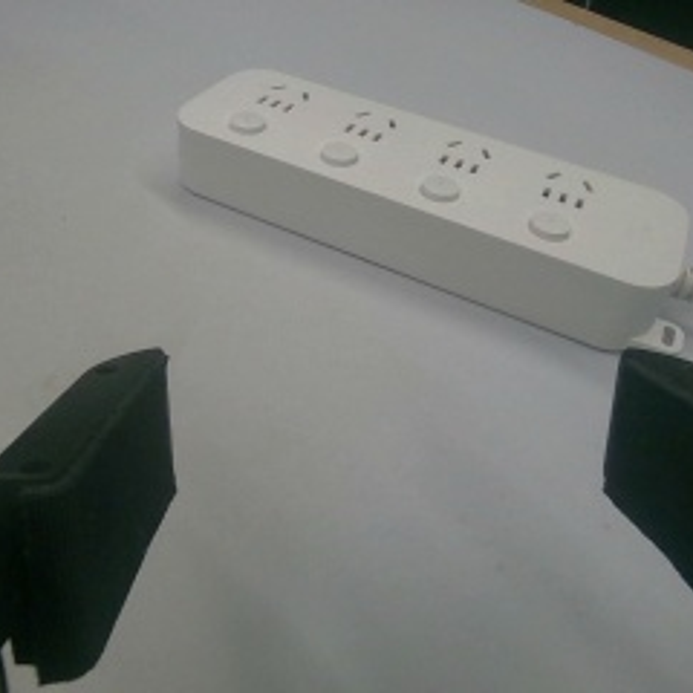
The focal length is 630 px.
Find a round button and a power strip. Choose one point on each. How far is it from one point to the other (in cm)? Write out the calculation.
Round button: pixel (437, 189), depth ≈ 23.2 cm
Power strip: pixel (526, 232), depth ≈ 22.1 cm
Gap across the image ≈ 3.5 cm
Depth gap = 23.2 − 22.1 = 1.1 cm
Distance = √(gap across the image² + depth gap²) = √(3.5² + 1.1²) = 3.7 cm
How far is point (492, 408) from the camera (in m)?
0.207
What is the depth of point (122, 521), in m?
0.077
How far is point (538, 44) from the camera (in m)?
0.434
